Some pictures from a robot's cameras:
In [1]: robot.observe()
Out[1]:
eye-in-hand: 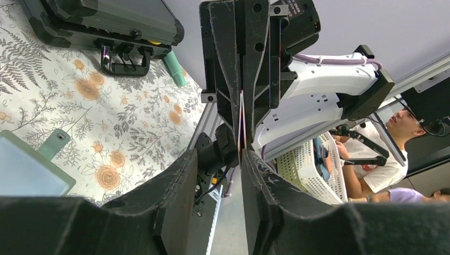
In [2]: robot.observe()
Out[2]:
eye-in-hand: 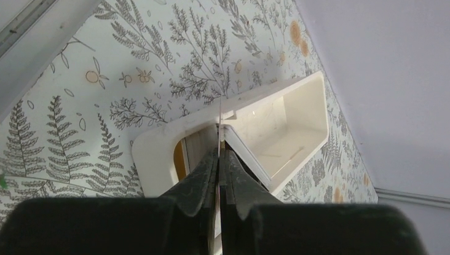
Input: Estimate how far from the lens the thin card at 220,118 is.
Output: 19.4 cm
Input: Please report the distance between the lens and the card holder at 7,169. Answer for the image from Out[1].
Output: 29.3 cm
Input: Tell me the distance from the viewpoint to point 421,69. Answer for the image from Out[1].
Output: 71.9 cm
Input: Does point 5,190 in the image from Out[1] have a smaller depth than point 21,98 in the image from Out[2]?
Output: no
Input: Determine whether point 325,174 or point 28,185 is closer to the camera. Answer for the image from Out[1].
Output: point 28,185
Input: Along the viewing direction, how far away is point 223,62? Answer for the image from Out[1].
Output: 21.5 cm
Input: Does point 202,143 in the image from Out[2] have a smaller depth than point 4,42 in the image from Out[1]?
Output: yes
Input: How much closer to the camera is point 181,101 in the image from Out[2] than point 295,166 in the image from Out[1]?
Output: 69.5 cm
